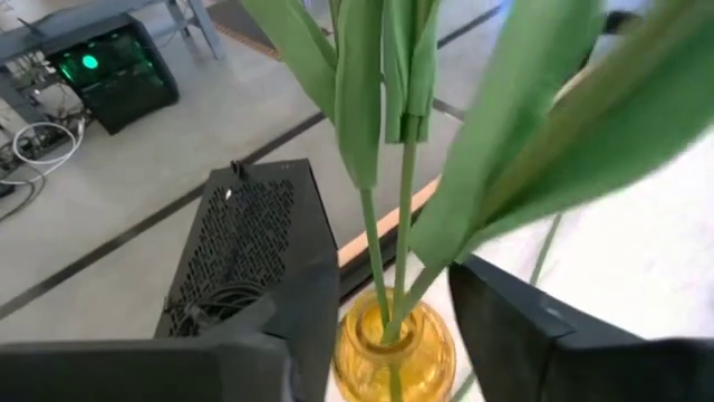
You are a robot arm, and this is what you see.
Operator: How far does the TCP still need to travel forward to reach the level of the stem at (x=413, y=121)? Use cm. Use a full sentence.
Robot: In the gripper's forward direction, the gap from the tips to the stem at (x=413, y=121) measures 2 cm.
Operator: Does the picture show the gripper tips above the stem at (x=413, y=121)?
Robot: No.
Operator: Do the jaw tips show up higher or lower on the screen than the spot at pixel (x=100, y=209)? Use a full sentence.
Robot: The jaw tips are lower in the image.
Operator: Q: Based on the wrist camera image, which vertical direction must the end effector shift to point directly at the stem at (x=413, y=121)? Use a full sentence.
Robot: For pointing at the stem at (x=413, y=121), the required shift in the wrist image is up.
